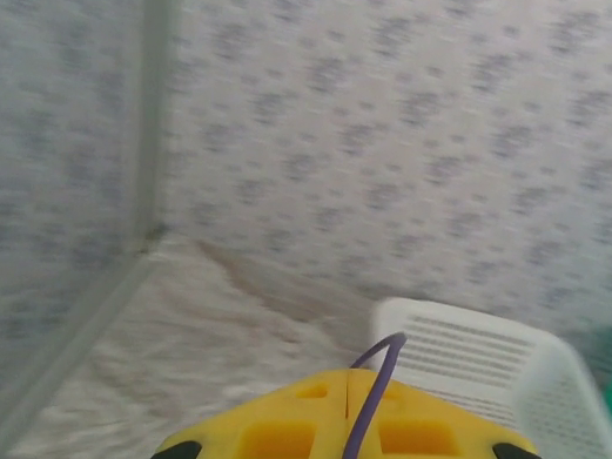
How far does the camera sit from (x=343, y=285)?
0.70m

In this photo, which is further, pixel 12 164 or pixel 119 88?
pixel 119 88

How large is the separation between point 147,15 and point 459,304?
561 mm

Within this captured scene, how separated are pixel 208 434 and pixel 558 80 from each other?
1.755 feet

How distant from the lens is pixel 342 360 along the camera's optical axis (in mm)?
591

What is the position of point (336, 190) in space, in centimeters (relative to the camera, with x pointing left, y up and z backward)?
(-4.2, 5.2, -61.9)

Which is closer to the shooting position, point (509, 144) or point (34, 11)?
point (34, 11)

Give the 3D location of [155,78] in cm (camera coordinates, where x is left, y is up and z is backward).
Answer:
(18.1, 18.3, -56.6)

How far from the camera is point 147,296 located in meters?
0.60

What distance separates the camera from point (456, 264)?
2.108ft

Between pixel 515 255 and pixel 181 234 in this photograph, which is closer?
pixel 515 255

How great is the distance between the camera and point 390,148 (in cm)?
56.7

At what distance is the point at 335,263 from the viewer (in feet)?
2.26

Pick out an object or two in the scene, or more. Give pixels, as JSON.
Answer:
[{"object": "single purple strand", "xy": [374, 393]}]

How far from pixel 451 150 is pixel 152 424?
44.9 centimetres

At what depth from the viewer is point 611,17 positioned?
0.43 m

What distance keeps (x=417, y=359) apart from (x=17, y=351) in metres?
0.46

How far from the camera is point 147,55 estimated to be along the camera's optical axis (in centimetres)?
54.2
